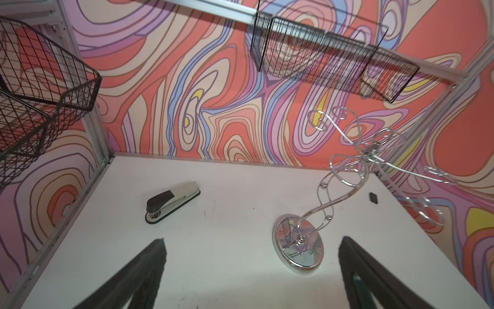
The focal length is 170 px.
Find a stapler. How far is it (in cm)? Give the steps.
Position in the image: (168, 201)
Endpoints: (164, 191), (176, 210)
Span in pixels = sqrt((176 - 164)**2 + (210 - 191)**2) = 22 px
True span ~ 6.5 cm
Depth = focal length * true span / span in pixels = 170 * 6.5 / 22 = 50.2 cm
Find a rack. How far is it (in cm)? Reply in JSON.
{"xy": [49, 84], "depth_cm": 39.7}
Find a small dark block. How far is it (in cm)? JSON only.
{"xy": [373, 196], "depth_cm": 71.3}
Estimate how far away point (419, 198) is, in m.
0.72
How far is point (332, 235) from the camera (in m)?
0.54
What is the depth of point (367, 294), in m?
0.08
